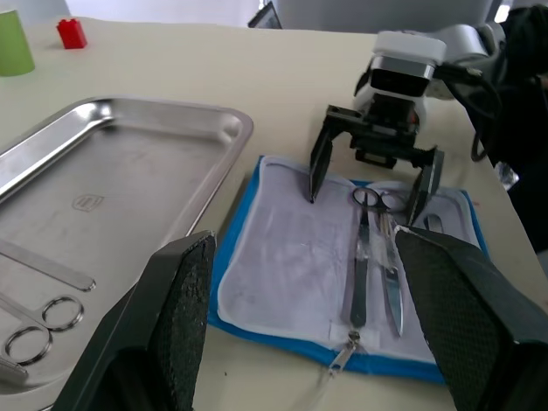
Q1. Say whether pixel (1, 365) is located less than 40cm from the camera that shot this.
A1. Yes.

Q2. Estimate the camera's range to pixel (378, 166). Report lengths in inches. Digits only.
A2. 12.6

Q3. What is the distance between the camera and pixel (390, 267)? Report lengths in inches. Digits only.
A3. 8.8

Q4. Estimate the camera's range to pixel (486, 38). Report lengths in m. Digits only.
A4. 0.313

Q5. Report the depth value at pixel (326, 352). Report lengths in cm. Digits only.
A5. 18.2

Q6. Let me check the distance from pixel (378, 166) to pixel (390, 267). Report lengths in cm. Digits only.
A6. 12.5

